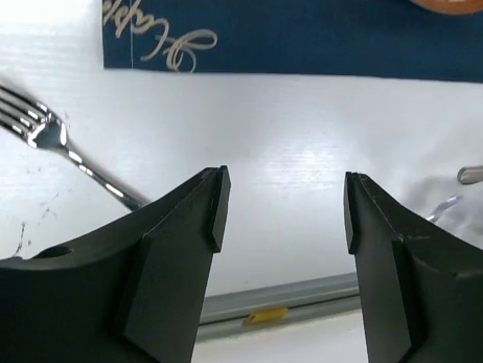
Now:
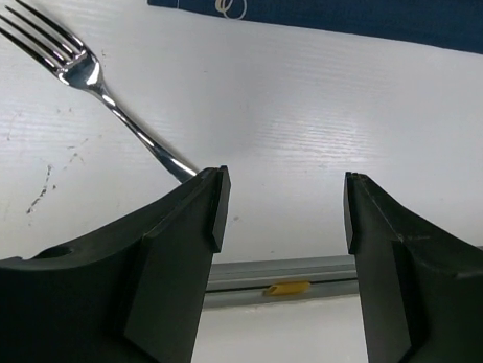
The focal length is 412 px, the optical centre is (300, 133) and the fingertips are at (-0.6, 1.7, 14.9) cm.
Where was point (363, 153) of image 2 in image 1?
[322, 181]
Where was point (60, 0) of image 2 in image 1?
[23, 72]
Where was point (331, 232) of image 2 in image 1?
[300, 258]
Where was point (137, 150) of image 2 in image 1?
[106, 201]
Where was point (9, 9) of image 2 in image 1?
out of view
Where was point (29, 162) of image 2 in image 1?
[4, 221]
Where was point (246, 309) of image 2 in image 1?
[227, 340]
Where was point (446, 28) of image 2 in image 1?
[384, 61]
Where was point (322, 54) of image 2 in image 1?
[271, 96]
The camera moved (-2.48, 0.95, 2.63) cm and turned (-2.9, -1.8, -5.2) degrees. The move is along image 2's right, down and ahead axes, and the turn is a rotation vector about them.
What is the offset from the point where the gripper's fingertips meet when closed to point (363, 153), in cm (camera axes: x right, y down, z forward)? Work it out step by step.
In image 1: (322, 181)
Lens distortion: small
With the camera's turn undone = (322, 181) rotated by (2.9, 1.8, 5.2) degrees = (331, 162)
Parallax in x = 331 - 363 = -32 px
Pixels from centre = 331 - 300 = 31 px
Depth = (focal length * move right - pixels from centre * move ahead) / parallax = (412 * (-2.48) - 31 * 2.63) / (-32) = (-1021.76 - 81.53) / (-32) = -1103.29 / (-32) = 34.5 cm
Right of the camera = (x - centre x) * depth / focal length = (363 - 300) * 34.5 / 412 = 5.3 cm
Down from the camera = (y - centre y) * depth / focal length = (153 - 133) * 34.5 / 412 = 1.7 cm
Offset = (right, down, depth) - fingertips = (5.3, 1.7, 34.5) - (-0.6, 1.7, 14.9) = (5.9, 0.0, 19.6) cm
Would the fingertips close on that exact spot? no
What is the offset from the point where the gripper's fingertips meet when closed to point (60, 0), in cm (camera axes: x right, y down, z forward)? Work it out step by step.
In image 1: (23, 72)
Lens distortion: small
With the camera's turn undone = (23, 72) rotated by (2.9, 1.8, 5.2) degrees = (46, 28)
Parallax in y = 28 - 0 = 28 px
Pixels from centre = 28 - 133 = -105 px
Depth = (focal length * move down - pixels from centre * move ahead) / parallax = (412 * 0.95 - (-105) * 2.63) / 28 = (391.4 - (-276.15)) / 28 = 667.55 / 28 = 23.8 cm
Right of the camera: about -14.0 cm
Down from the camera: about -7.8 cm
Offset = (right, down, depth) - fingertips = (-14.0, -7.8, 23.8) - (-0.6, 1.7, 14.9) = (-13.4, -9.5, 8.9) cm
Would the fingertips close on that exact spot? no
